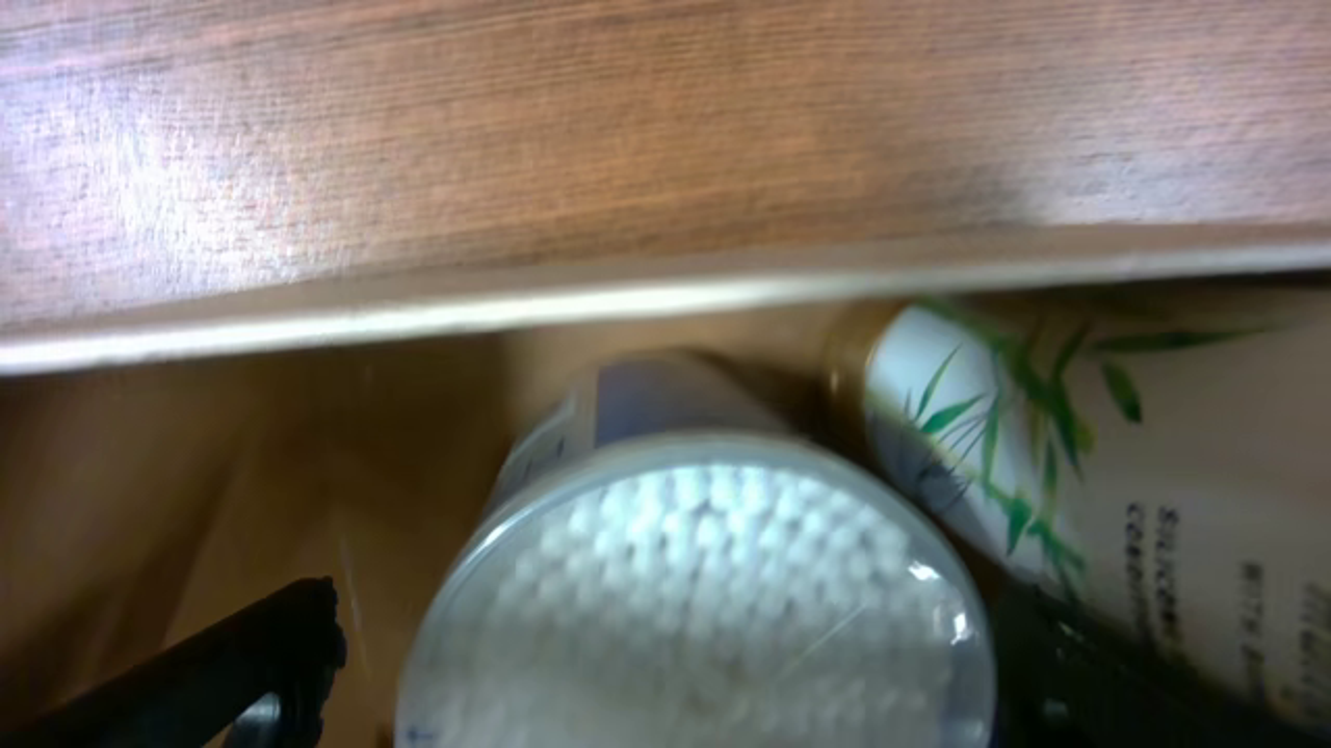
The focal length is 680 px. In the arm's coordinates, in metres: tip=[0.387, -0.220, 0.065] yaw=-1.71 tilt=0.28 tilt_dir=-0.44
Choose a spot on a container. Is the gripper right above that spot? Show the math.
Container: pixel (703, 595)
Going straight down, the gripper lands at: (661, 614)
Gap right in the picture ≈ 0.004 m
Gap up in the picture ≈ 0.011 m
Picture right, in the arm's axes = (cos(yaw), sin(yaw)) = (cos(-1.71), sin(-1.71)) = (-0.139, -0.990)
Picture up, in the arm's axes = (-sin(yaw), cos(yaw)) = (0.990, -0.139)
Move = gap right × picture right + gap up × picture up = 0.004 × (-0.139, -0.990) + 0.011 × (0.990, -0.139) = (0.010, -0.005) m
New position = tip + move = (0.387, -0.220) + (0.010, -0.005) = (0.397, -0.225) m
Length of the move = √(0.010² + (-0.005)²) = 0.011 m
Lined up (within 0.02 m)? 0.011 < 0.02, so yes
